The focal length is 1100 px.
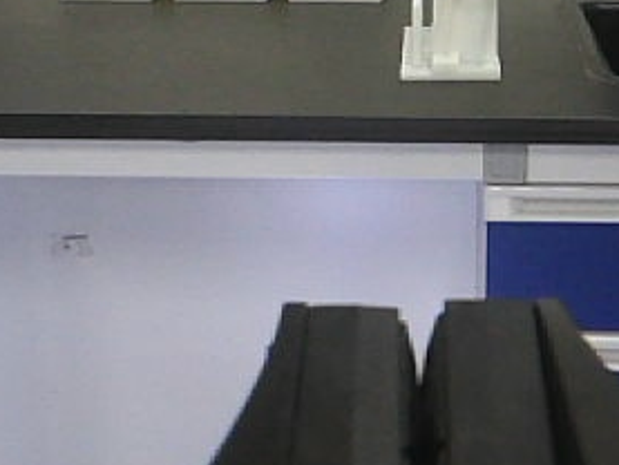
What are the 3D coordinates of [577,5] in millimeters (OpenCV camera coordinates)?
(346, -292, 1393)

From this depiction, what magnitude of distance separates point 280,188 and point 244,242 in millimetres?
82

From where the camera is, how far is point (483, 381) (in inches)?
3.93

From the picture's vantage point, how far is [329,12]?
4.559ft

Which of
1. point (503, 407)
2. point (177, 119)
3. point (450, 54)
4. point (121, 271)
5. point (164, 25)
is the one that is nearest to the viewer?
point (503, 407)

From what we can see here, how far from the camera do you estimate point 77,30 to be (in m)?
1.33

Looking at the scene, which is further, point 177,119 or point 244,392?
point 244,392

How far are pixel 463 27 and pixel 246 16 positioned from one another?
0.39 meters

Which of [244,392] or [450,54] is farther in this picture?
[244,392]

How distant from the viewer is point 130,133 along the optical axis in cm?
99.8

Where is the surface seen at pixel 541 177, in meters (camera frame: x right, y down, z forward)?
(0.205, -0.047, 0.971)

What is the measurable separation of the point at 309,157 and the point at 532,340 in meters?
0.88

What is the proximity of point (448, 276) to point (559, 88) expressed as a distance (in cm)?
39.9

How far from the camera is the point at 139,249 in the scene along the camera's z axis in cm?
142.1

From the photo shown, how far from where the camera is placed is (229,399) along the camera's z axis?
4.859 feet

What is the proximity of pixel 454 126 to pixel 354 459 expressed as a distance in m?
0.88

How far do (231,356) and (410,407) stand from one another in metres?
1.37

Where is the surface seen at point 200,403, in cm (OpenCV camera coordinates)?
(-13.8, 21.5, 148.5)

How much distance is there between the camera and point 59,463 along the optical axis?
1548 millimetres

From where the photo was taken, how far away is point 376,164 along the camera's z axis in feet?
3.21

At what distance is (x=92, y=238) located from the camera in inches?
56.12

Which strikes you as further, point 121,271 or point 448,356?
point 121,271

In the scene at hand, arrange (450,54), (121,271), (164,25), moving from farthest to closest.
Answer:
(121,271), (164,25), (450,54)
